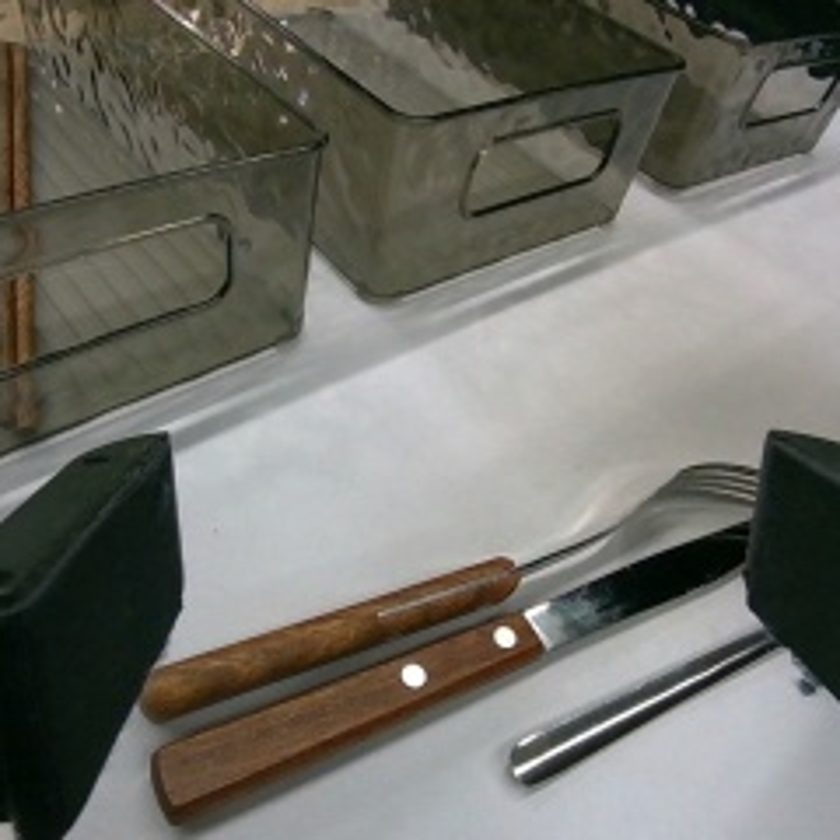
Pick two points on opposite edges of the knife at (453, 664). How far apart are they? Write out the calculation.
True size ≈ 1.4 cm
Opposite edges: (441, 637), (465, 691)
Size in pixels = √((465 - 441)² + (691 - 637)²) = 59 px
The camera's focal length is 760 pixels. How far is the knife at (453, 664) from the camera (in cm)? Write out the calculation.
Distance from the camera = focal length × true size / size in pixels = 760 × 1.4 / 59 = 18.0 cm
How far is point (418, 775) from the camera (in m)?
0.178
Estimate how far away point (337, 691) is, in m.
0.180
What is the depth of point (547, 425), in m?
0.265
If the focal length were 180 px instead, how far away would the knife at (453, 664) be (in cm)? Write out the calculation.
Distance from the camera = focal length × true size / size in pixels = 180 × 1.4 / 59 = 4.3 cm
